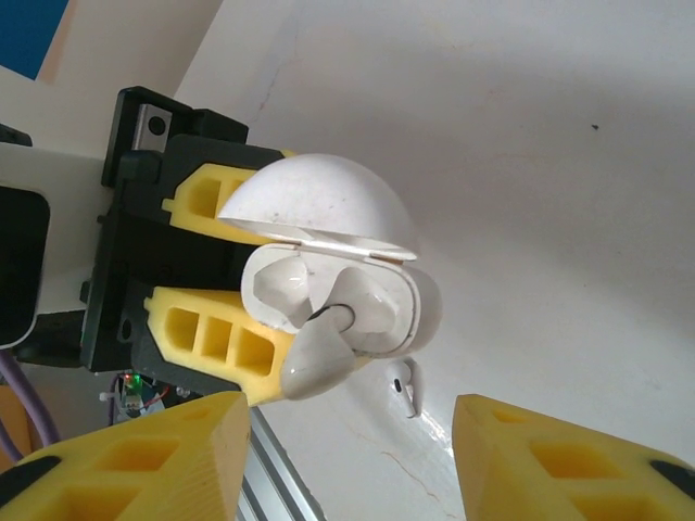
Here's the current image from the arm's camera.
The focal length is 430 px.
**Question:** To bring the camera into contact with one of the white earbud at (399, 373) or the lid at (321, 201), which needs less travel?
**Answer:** the lid

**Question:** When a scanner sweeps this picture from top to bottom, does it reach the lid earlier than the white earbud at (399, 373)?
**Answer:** yes

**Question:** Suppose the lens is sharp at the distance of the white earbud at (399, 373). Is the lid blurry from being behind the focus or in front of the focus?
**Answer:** in front of the focus

